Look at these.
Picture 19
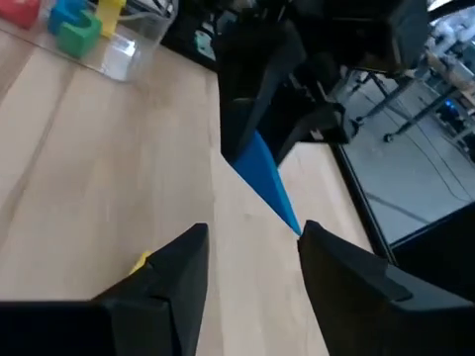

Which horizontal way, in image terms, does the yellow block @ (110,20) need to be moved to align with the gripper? right
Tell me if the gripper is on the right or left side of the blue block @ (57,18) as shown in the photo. right
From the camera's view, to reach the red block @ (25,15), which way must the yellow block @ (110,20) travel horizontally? left
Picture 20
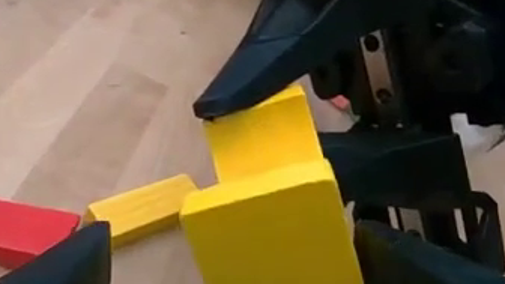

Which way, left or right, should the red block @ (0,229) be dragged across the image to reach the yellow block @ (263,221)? right
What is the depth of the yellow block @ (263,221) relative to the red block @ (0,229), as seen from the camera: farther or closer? closer
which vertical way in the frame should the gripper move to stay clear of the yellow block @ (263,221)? down
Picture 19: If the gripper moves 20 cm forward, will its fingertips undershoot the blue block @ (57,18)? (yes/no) yes
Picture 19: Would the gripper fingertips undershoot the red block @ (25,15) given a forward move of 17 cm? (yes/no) yes
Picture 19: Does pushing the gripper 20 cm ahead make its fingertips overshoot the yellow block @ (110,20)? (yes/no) no
